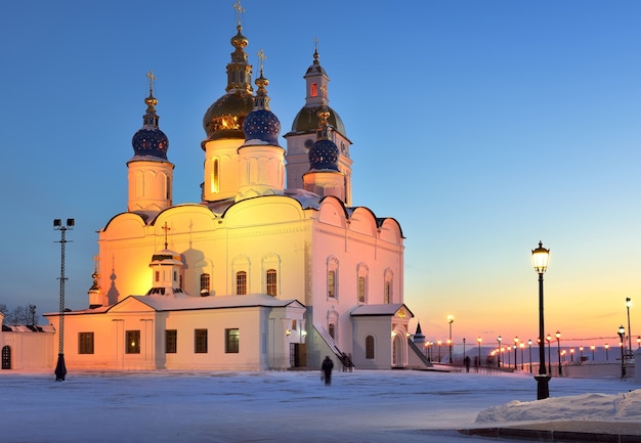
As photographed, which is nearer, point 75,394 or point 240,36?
point 75,394

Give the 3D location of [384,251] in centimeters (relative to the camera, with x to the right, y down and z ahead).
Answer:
(389, 181, 5197)

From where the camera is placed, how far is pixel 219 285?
155 feet

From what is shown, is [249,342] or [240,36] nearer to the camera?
[249,342]

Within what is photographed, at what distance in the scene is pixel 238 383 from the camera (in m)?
28.7

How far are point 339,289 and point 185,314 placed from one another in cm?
845

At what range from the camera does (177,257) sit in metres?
47.5

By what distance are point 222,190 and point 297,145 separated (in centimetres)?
1508

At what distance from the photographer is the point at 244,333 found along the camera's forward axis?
41594mm

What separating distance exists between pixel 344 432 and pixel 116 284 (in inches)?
1583

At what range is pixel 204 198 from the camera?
53281 millimetres

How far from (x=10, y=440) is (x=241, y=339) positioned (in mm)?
30756

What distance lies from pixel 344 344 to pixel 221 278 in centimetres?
764

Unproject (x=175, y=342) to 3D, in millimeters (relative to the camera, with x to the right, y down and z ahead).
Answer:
(-7459, 6220, 43969)

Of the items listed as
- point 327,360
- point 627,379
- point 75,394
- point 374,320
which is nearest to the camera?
point 75,394

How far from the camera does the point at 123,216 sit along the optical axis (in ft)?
168

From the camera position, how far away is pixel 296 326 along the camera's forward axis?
139 ft

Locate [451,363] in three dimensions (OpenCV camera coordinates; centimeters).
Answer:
(956, 1043, 6256)

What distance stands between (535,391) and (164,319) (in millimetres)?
24419

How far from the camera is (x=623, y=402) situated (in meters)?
12.3

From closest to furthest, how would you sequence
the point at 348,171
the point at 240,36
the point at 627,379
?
1. the point at 627,379
2. the point at 240,36
3. the point at 348,171

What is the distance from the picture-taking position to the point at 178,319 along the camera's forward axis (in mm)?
43875

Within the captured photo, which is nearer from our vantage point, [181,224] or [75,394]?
[75,394]
